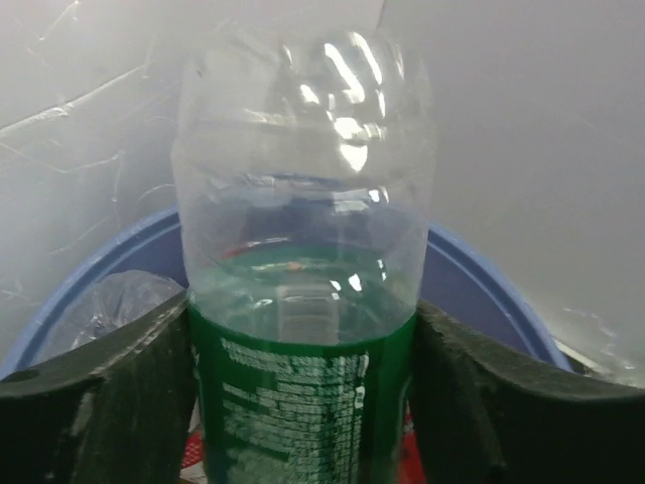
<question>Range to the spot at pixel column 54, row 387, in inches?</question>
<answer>Close to 2.7 in.</answer>
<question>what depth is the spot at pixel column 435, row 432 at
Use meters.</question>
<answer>Its depth is about 0.112 m.</answer>
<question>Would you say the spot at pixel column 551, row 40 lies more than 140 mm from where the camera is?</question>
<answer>Yes</answer>
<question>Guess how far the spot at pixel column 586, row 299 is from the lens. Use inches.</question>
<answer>19.0 in, roughly.</answer>
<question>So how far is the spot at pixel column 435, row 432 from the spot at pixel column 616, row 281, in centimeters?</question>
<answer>Close to 43.4 cm.</answer>
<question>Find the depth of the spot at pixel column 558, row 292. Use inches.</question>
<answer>Approximately 19.5 in.</answer>
